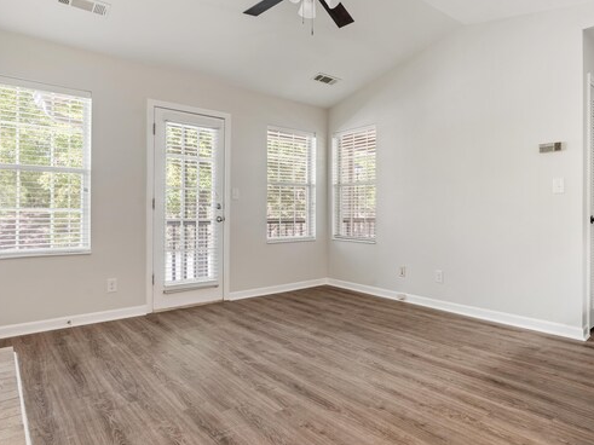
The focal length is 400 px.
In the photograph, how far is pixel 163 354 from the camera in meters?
3.08

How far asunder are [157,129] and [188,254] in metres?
1.39

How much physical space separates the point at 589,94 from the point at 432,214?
1.81 metres

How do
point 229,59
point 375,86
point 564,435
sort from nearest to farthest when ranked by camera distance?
point 564,435 → point 229,59 → point 375,86

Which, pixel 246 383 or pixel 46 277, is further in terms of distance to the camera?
pixel 46 277

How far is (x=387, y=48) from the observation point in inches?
172

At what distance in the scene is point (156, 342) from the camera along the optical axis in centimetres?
336

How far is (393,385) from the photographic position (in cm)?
250

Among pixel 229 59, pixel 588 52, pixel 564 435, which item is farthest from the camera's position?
pixel 229 59

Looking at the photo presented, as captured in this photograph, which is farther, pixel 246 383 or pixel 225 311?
pixel 225 311

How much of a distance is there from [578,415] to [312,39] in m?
3.77

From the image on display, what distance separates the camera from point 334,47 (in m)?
4.24

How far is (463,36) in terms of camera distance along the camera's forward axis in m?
4.04

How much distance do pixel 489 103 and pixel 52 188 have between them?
4255 mm

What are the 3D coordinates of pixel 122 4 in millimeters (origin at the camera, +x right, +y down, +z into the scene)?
(-1404, -1768, 3221)

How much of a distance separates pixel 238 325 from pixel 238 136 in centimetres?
230

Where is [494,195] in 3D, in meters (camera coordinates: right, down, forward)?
(1.97, -0.27, 3.85)

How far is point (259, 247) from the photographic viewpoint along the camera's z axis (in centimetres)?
509

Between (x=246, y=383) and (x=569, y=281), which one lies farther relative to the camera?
(x=569, y=281)

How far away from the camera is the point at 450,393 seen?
2363 millimetres

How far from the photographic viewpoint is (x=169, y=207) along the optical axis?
435 centimetres

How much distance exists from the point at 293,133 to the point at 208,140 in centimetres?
128

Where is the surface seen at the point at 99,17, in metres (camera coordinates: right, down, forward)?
(-1.64, -1.72, 3.34)
